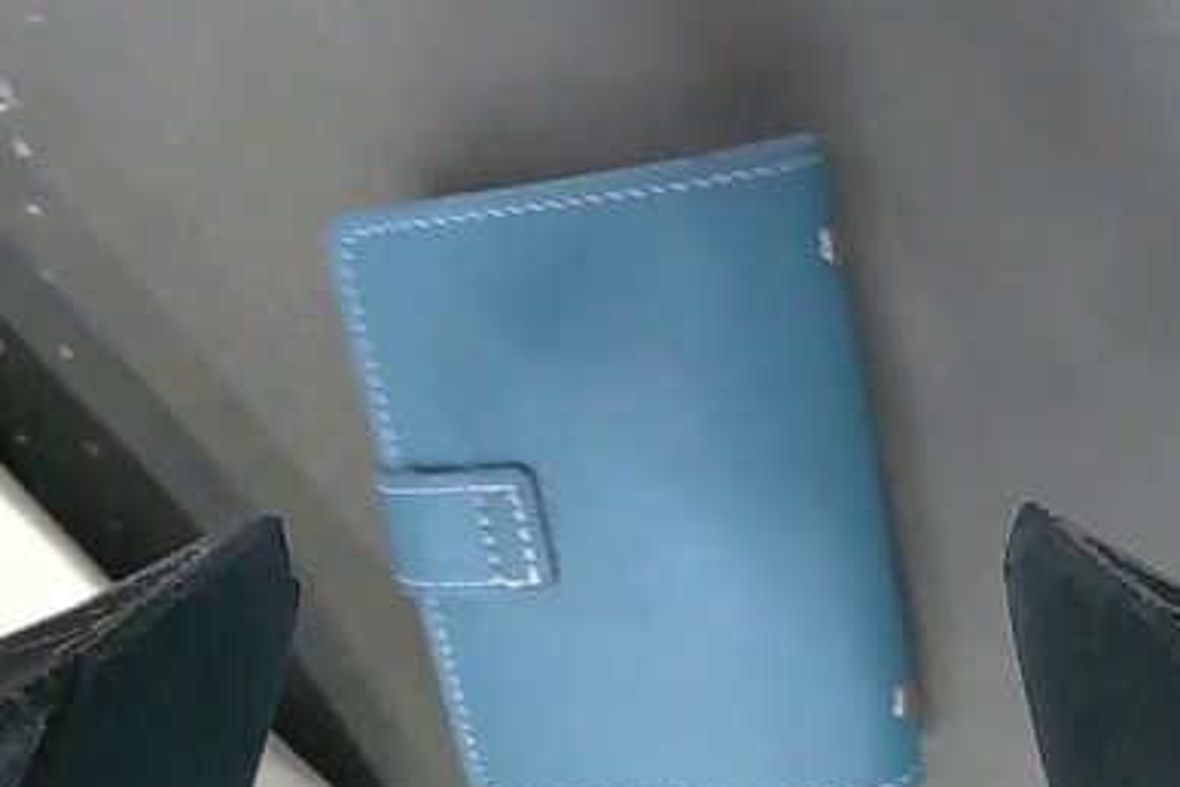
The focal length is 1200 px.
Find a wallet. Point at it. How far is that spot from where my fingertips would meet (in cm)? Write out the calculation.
Where the fingertips would meet: at (652, 535), depth ≈ 14.9 cm
Wallet: at (623, 486), depth ≈ 18.3 cm
Ahead = object depth - fingertip depth = 18.3 - 14.9 = 3.4 cm
Right of the fingertips ≈ -0.5 cm
Down from the fingertips ≈ -0.3 cm
Straight-line distance = √(ahead² + right² + down²) = √(3.4² + (-0.5)² + (-0.3)²) = 3.4 cm
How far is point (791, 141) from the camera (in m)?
0.167
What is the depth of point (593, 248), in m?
0.173
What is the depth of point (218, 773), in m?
0.122
